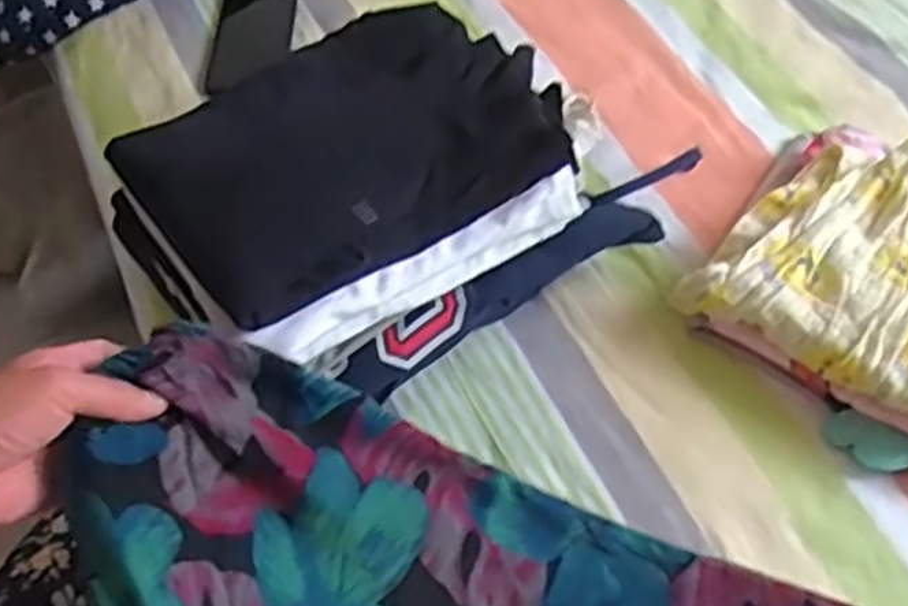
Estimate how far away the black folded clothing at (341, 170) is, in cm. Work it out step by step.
Opposite edges: (156, 245), (534, 60)
Physical span ≈ 30.6 cm
Span in the image = √((534 − 156)² + (245 − 60)²) = 421 px
Focal length ≈ 940 px
Depth = focal length × physical span ÷ span in the image = 940 × 30.6 ÷ 421 = 68.3 cm
